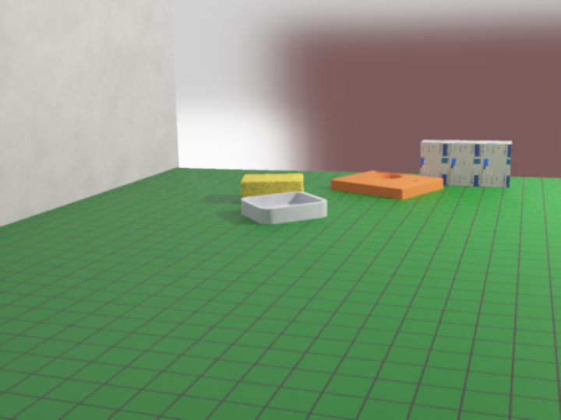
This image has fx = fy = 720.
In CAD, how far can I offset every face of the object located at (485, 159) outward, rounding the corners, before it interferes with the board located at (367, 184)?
5 mm
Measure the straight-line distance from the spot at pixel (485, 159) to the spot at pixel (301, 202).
373 mm
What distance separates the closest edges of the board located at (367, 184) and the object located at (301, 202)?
146 mm
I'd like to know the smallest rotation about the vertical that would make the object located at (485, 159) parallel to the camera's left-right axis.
18°
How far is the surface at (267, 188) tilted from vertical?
0°
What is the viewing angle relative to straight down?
78°
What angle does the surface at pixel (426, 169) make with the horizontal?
90°
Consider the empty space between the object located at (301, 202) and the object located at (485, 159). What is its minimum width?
284 mm
